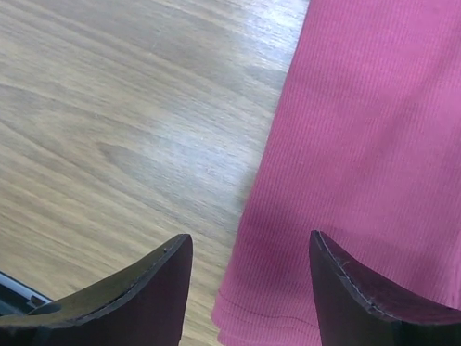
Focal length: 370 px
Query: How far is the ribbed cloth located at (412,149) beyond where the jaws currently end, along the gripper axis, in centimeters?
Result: Along where the gripper points, the separation between its tips and the ribbed cloth located at (412,149) is 4.3 centimeters.
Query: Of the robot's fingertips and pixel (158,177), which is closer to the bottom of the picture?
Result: The robot's fingertips are nearer the bottom of the picture than pixel (158,177).
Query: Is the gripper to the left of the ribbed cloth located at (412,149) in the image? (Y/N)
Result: Y.
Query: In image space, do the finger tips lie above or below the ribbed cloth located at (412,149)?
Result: The finger tips appear below the ribbed cloth located at (412,149) in the 2D image.
